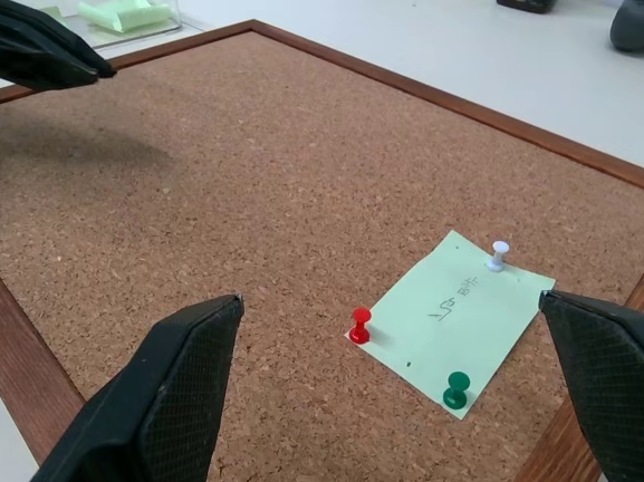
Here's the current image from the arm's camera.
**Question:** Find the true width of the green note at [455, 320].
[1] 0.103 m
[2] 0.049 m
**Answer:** [2] 0.049 m

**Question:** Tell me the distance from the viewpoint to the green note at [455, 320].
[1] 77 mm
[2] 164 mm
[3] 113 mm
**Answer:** [2] 164 mm

